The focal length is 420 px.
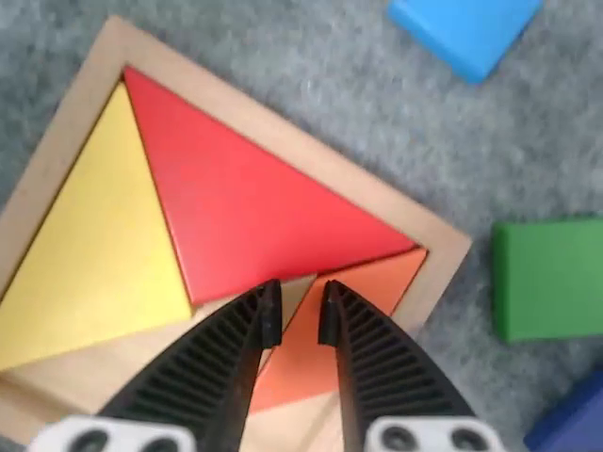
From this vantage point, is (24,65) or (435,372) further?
(24,65)

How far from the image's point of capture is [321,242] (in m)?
0.12

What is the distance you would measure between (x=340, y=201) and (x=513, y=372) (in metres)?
0.08

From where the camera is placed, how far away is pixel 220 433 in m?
0.08

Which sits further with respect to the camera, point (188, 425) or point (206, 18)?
point (206, 18)

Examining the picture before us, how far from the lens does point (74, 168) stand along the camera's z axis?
119 millimetres

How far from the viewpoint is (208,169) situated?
12.2 centimetres

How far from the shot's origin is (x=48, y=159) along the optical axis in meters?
0.12

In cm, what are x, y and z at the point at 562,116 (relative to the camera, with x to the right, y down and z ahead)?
(7.8, -3.4, 13.3)

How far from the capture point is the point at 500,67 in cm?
13.0

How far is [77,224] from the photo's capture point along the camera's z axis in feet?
0.40

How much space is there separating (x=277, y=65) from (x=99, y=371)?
0.357ft

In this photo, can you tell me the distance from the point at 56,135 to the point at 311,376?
10.1 centimetres

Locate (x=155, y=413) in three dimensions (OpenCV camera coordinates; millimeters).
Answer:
(-28, 34, 76)

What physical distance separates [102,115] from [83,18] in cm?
3.1

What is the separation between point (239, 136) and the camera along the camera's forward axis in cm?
12.2

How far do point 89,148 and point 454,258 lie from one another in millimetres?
110

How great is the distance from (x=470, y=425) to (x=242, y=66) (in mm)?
109

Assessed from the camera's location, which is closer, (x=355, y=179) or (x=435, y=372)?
(x=435, y=372)

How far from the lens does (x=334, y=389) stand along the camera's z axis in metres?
0.13

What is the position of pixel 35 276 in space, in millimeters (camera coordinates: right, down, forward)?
(-78, 14, 122)
